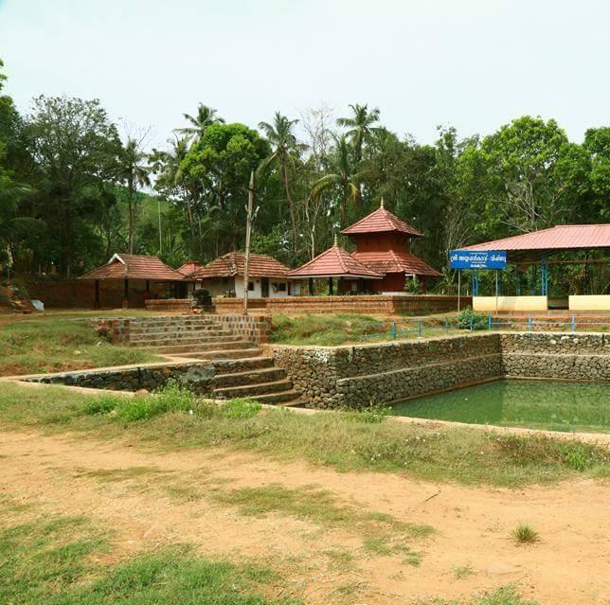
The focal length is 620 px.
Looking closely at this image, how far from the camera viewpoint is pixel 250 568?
372 cm

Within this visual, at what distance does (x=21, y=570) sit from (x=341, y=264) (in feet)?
84.3

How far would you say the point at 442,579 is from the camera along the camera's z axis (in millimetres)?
3602

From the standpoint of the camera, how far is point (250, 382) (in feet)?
51.8

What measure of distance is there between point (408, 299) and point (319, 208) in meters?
20.5

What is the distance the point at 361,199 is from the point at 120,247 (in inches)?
788

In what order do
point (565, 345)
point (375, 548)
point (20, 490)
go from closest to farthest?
point (375, 548) < point (20, 490) < point (565, 345)

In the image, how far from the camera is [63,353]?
1481cm

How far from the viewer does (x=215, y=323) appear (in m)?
19.8

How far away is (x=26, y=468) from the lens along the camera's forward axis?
20.0ft

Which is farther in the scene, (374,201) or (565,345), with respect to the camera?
(374,201)

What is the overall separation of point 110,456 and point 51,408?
100 inches

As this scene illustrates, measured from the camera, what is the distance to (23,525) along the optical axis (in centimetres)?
446

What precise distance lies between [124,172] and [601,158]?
1092 inches

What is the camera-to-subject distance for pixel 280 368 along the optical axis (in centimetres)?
1678

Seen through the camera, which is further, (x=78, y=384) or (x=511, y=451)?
(x=78, y=384)

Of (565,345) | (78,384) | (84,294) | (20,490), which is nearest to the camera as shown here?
(20,490)

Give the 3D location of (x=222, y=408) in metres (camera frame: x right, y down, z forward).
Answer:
(-1.13, 1.45, 8.52)

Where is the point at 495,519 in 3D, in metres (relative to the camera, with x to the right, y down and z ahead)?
(1.42, 1.61, 4.62)

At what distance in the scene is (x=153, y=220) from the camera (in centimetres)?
5831

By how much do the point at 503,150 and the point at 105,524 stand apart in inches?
1297

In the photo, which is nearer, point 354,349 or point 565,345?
point 354,349

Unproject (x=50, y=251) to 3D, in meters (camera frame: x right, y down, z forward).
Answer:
(-14.66, -2.95, 35.91)
